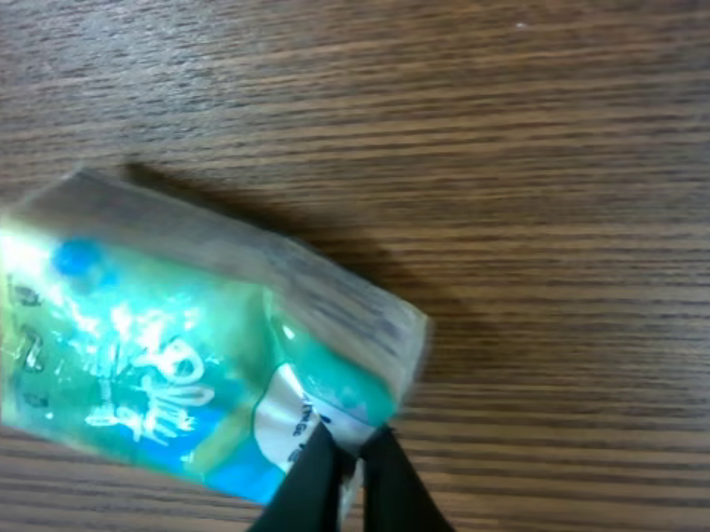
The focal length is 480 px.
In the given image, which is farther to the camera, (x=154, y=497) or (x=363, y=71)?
(x=154, y=497)

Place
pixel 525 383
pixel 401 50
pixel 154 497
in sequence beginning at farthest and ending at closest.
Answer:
pixel 154 497
pixel 525 383
pixel 401 50

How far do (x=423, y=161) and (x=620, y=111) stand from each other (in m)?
0.03

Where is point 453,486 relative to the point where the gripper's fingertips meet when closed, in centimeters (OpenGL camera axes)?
(2.5, -1.9, -2.2)

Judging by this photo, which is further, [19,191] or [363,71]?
[19,191]

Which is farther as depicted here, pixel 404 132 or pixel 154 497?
pixel 154 497

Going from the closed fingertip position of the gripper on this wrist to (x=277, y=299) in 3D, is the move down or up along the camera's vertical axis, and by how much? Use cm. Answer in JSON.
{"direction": "up", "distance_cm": 2.9}

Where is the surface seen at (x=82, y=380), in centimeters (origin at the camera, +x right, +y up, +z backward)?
(-5.0, -2.1, -8.7)

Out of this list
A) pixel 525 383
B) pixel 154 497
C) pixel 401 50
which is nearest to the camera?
pixel 401 50

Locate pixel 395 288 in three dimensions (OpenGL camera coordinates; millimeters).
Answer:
(8, -5, -98)

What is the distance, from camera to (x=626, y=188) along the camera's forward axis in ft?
0.27

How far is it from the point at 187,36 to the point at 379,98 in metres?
0.04

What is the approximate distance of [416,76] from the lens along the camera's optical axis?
8.1 cm

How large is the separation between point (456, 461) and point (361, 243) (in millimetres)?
59

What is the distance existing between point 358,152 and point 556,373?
6.1 cm

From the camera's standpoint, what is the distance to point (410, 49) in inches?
3.15

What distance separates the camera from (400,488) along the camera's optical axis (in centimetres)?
6.5

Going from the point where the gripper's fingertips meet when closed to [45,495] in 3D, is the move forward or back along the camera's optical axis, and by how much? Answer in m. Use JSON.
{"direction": "forward", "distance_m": 0.051}

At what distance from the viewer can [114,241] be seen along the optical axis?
83 mm

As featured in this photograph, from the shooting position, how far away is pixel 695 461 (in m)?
0.10

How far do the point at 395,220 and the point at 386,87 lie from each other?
2.4 cm

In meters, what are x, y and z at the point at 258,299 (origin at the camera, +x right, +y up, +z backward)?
(-0.016, -0.006, -0.081)

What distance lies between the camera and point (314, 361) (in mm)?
81

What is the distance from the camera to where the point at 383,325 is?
93 mm

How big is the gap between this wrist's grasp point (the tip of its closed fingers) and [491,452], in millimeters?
37

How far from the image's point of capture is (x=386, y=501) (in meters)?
0.06

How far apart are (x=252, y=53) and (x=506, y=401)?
0.09 metres
